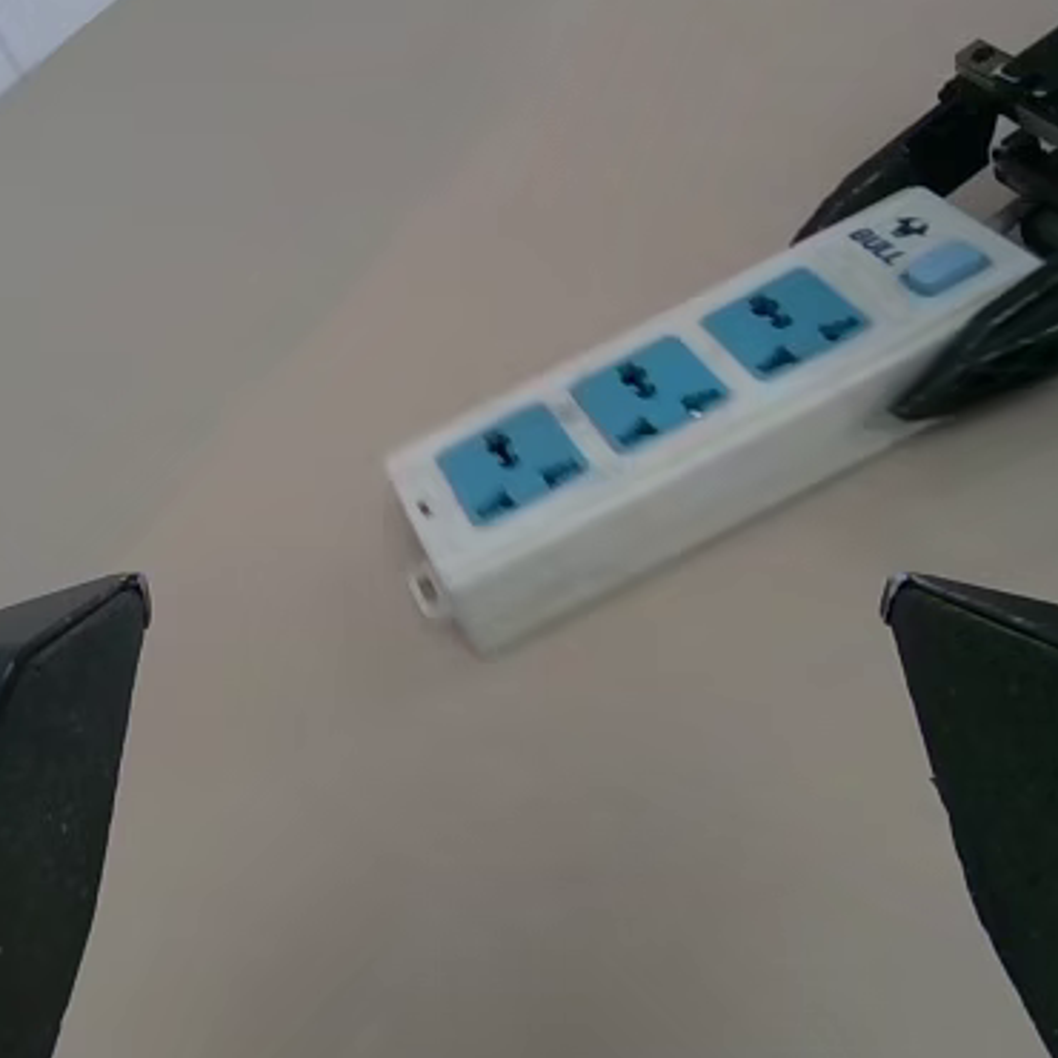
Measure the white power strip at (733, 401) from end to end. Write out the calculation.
Actual span ≈ 16.9 cm
Edge pixels: (427, 559), (1025, 251)
Span in pixels = √((1025 - 427)² + (559 - 251)²) = 673 px
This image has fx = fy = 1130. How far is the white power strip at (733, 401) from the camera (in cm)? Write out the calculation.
Distance from the camera = focal length · actual span / span in pixels = 1130 · 16.9 / 673 = 28.4 cm
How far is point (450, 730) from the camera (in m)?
0.29
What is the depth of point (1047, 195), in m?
0.29
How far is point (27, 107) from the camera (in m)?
0.66
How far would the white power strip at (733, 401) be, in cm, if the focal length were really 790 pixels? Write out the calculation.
Distance from the camera = focal length · actual span / span in pixels = 790 · 16.9 / 673 = 19.8 cm
